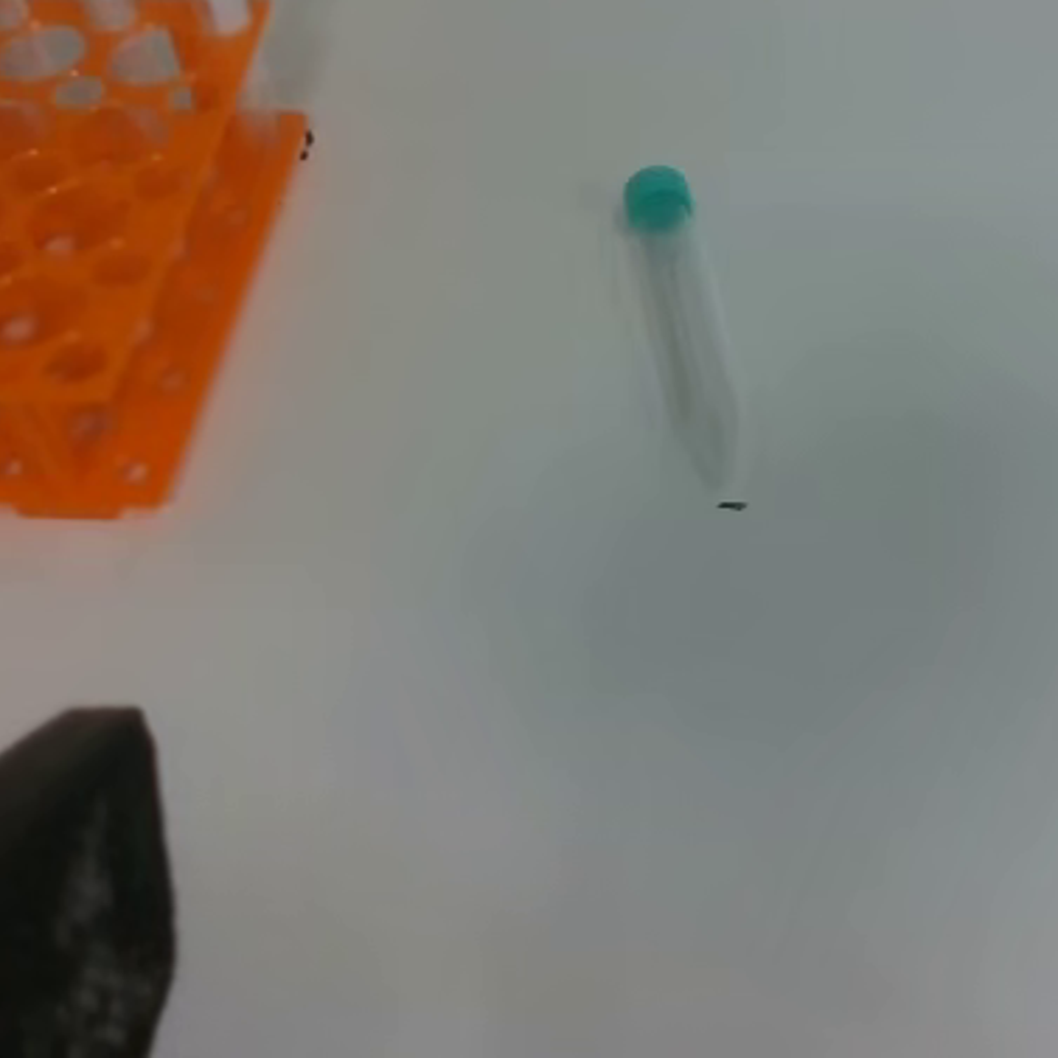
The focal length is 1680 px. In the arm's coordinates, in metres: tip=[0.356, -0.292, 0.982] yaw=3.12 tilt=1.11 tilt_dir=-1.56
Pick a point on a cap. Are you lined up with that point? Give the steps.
Cap: at (652, 203)
Where the gripper would land if lowered vertically: below the image
Gap right in the image ≈ -0.045 m
Gap up in the image ≈ 0.357 m
Image right, in the arm's axes = (cos(yaw), sin(yaw)) = (cos(3.12), sin(3.12)) = (-1.000, 0.022)
Image up, in the arm's axes = (-sin(yaw), cos(yaw)) = (-0.022, -1.000)
Move = gap right × image right + gap up × image up = -0.045 × (-1.000, 0.022) + 0.357 × (-0.022, -1.000) = (0.037, -0.358) m
Target = tip + move = (0.356, -0.292) + (0.037, -0.358) = (0.393, -0.650) m
Length of the move = √(0.037² + (-0.358)²) = 0.360 m
Lined up (within 0.02 m)? 0.360 ≥ 0.02, so no
